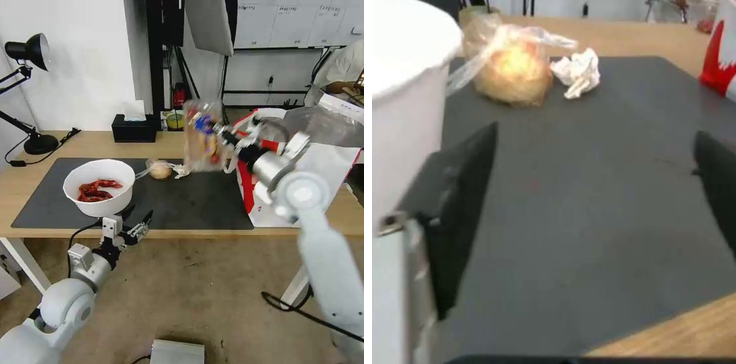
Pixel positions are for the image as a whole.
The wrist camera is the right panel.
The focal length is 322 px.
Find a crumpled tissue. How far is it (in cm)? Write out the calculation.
Location: (578, 72)
Edges: (561, 81), (598, 64)
Apparent size = √((598 - 561)² + (81 - 64)²) = 41 px
Physical size ≈ 5.4 cm
Depth = focal length × physical size / apparent size = 322 × 5.4 / 41 = 42.4 cm
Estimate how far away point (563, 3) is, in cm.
317.9
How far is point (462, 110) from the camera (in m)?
0.355
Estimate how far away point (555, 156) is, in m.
0.308
